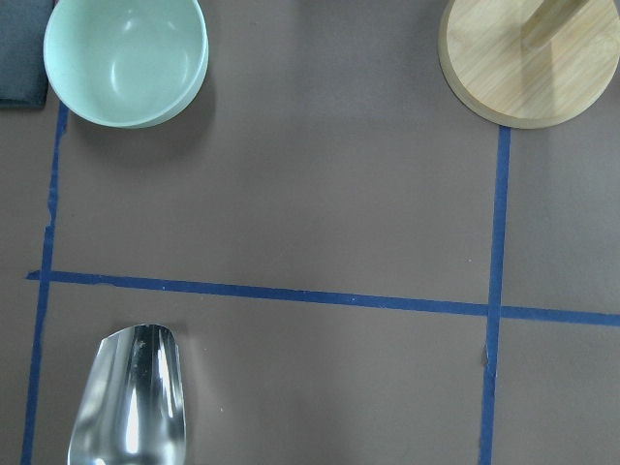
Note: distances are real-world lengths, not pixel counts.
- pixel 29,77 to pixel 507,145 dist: 17 in
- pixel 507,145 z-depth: 15 in
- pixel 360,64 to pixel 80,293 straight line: 13 in
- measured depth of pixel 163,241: 16 in
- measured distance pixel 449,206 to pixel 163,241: 10 in
